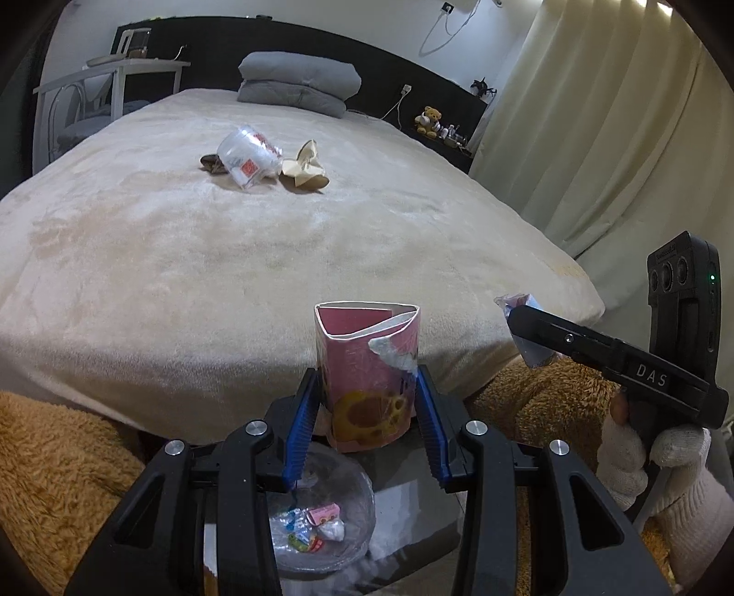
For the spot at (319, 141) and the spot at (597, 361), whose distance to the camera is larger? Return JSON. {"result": "spot at (319, 141)"}
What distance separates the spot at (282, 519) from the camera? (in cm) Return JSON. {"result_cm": 43.0}
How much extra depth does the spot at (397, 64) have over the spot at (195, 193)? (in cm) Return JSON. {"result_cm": 124.8}
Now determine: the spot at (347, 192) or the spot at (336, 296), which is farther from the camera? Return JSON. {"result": "spot at (347, 192)"}
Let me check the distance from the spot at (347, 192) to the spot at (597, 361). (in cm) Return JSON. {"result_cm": 41.9}
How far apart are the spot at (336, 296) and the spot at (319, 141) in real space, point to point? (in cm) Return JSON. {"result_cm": 55.4}
